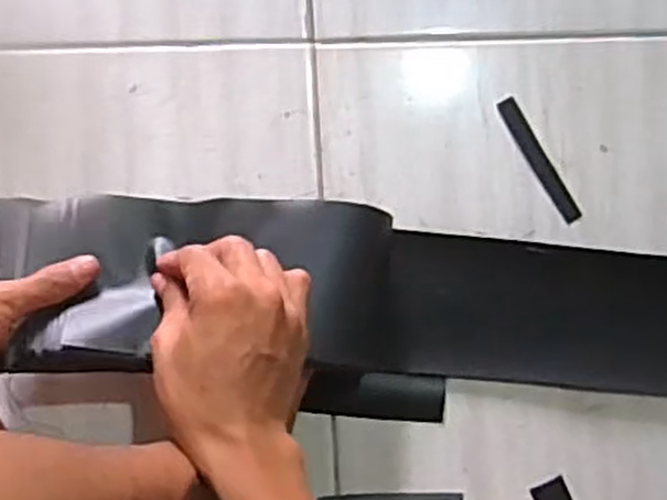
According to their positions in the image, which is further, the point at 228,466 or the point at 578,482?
the point at 578,482

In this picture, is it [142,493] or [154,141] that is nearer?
[142,493]

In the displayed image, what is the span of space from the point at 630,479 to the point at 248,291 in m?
0.33

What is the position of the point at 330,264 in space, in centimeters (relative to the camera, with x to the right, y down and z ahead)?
(-0.2, 1.0, 54.8)

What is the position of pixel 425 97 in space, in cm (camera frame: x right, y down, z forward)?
(6.5, -10.9, 60.7)

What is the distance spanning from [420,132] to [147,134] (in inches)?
7.50

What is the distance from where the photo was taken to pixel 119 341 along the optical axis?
1.612ft

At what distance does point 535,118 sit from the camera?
2.005 feet

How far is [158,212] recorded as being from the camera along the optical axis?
52.7 centimetres

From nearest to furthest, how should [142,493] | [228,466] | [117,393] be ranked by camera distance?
1. [142,493]
2. [228,466]
3. [117,393]

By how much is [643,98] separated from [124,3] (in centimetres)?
37.8

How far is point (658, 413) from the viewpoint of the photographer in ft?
1.97

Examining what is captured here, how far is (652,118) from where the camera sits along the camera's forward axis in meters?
0.62

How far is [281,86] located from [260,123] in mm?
30

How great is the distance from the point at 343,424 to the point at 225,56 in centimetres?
26.8

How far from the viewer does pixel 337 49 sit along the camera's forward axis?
60.5 cm

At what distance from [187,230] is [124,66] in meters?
0.14

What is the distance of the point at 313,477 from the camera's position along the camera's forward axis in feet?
1.92

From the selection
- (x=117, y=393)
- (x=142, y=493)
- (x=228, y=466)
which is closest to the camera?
(x=142, y=493)

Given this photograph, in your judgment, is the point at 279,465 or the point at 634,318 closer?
the point at 279,465

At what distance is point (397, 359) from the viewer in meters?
0.58

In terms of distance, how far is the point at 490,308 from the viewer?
23.51 inches

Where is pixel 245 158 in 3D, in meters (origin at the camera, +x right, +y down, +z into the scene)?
(-0.061, -0.064, 0.599)
